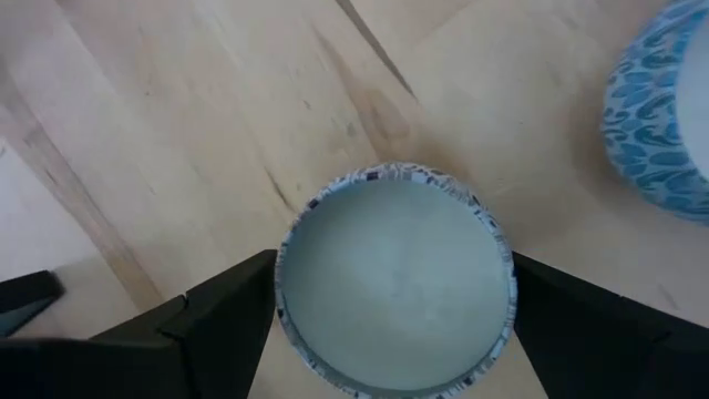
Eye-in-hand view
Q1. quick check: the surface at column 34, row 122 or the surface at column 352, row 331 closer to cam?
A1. surface at column 352, row 331

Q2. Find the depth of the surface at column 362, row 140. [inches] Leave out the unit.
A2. 4.3

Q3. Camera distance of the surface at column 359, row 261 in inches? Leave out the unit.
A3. 3.7

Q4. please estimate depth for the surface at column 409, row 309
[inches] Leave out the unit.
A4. 3.6

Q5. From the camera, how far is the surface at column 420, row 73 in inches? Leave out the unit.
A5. 4.2

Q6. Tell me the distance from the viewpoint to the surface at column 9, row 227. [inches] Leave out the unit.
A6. 5.3

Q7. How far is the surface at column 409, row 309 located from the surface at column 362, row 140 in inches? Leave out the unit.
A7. 2.0

